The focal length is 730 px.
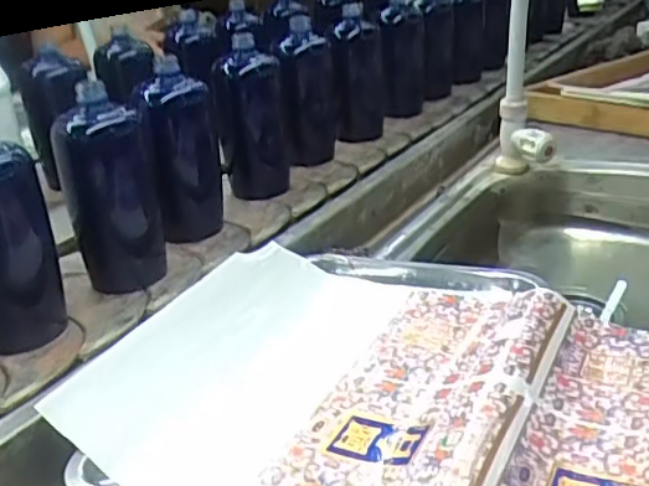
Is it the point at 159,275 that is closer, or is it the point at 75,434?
the point at 75,434

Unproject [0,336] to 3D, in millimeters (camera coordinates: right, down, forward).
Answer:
(-273, 79, 627)

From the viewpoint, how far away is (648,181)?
0.918 m

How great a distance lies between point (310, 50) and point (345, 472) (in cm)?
65.6

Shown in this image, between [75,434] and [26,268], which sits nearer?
[75,434]

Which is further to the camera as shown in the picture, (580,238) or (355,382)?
(580,238)

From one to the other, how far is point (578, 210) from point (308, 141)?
38.4 centimetres

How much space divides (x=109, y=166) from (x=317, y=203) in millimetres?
267

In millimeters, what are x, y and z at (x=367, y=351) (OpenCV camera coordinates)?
(35, 88, 595)

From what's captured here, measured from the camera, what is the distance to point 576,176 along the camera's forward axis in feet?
3.267

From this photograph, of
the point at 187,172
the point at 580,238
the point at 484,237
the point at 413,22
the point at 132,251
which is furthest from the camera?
the point at 413,22

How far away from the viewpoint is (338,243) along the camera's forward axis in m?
0.821

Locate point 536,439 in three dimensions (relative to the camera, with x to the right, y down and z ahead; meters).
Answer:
(0.135, 0.125, 0.462)

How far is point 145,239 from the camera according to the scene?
719 millimetres

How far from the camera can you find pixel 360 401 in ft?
1.757

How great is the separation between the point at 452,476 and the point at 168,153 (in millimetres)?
487

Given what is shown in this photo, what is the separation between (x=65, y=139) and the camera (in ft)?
2.163

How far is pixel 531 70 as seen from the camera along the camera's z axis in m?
1.605

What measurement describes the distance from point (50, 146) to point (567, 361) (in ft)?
1.574

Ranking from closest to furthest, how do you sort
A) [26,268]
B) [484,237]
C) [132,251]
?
[26,268], [132,251], [484,237]

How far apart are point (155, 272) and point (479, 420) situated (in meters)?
0.388

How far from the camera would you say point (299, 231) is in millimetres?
785

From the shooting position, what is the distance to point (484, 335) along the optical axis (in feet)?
1.899
